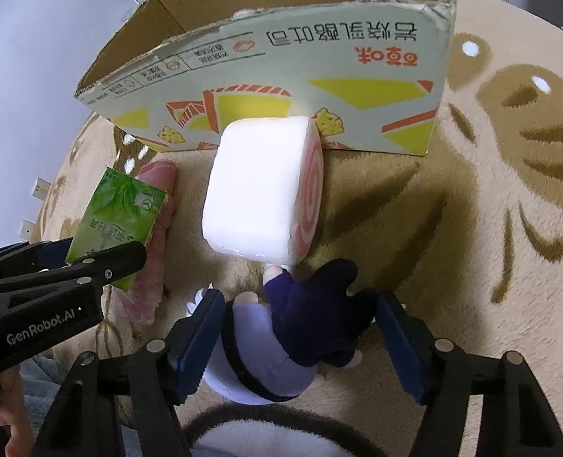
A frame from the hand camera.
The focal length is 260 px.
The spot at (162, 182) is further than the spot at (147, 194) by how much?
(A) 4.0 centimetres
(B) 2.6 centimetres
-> A
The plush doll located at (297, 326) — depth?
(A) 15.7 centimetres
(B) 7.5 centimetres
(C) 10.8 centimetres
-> C
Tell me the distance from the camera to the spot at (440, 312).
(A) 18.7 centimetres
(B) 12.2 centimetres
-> B
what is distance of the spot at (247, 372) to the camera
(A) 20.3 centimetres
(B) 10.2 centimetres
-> B
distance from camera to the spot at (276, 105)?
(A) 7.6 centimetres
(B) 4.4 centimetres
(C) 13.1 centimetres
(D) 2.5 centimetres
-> C
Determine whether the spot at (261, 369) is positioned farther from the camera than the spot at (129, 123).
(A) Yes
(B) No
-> B
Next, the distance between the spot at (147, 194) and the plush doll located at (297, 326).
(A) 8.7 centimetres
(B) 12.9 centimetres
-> B
